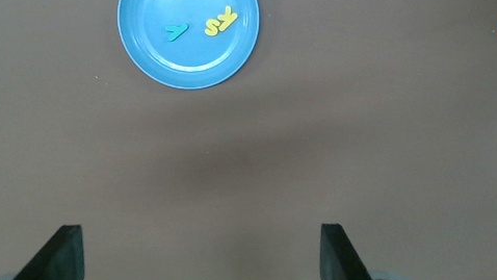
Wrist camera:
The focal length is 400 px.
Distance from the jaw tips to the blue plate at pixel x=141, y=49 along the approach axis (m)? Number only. 0.423
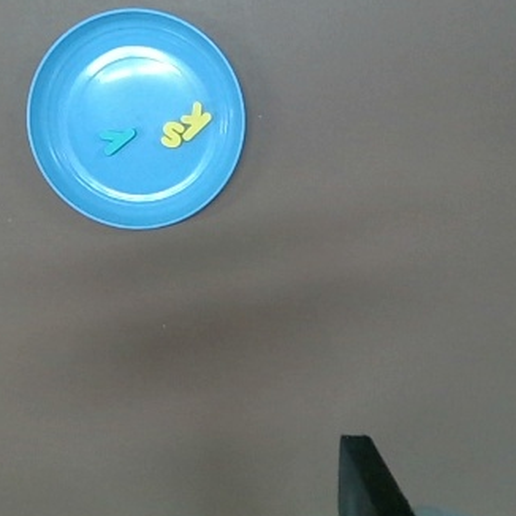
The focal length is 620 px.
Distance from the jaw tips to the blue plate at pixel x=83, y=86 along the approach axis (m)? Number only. 0.414
